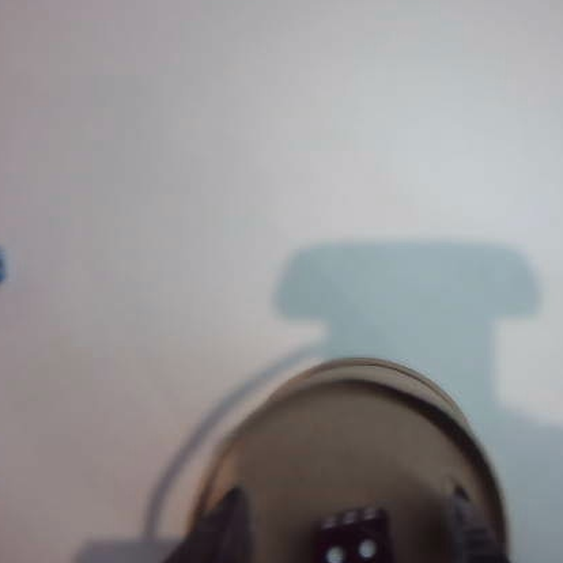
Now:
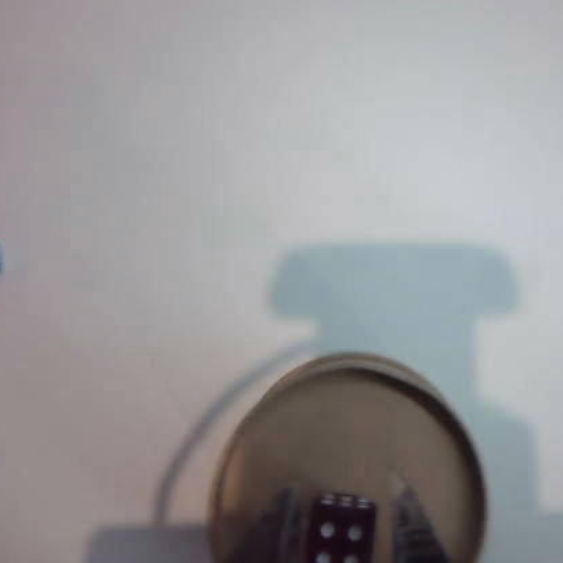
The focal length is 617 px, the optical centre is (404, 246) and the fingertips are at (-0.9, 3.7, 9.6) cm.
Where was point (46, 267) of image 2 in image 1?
[51, 274]
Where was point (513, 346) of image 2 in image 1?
[534, 352]
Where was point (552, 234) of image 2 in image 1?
out of view
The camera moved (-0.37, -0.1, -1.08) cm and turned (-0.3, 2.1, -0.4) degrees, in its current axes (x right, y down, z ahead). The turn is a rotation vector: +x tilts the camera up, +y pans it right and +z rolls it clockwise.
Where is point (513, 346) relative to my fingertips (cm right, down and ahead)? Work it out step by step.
Same point in image 1: (534, 352)
Lens distortion: small
Corrected for the turn = (534, 352) rotated by (0.3, -2.1, 0.4) degrees = (510, 349)
Parallax in x = 510 - 513 = -3 px, too small to triangulate
Depth by eye: about 22.3 cm
Right of the camera = (x - centre x) * depth / focal length = (513 - 404) * 22.3 / 617 = 3.9 cm
Down from the camera = (y - centre y) * depth / focal length = (346 - 246) * 22.3 / 617 = 3.6 cm
From the fingertips = (right, down, depth) - fingertips = (3.9, 3.6, 22.3) - (-0.9, 3.7, 9.6) = (4.8, -0.1, 12.7) cm
Between the fingers? no
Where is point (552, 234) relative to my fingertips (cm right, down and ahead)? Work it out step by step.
Same point in image 1: out of view, so can't triangulate
Depth by eye: about 23.4 cm
Right of the camera = (x - centre x) * depth / focal length = (552 - 404) * 23.4 / 617 = 5.6 cm
Down from the camera = (y - centre y) * depth / focal length = (234 - 246) * 23.4 / 617 = -0.5 cm
From the fingertips = (right, down, depth) - fingertips = (5.6, -0.5, 23.4) - (-0.9, 3.7, 9.6) = (6.5, -4.2, 13.8) cm
Between the fingers? no
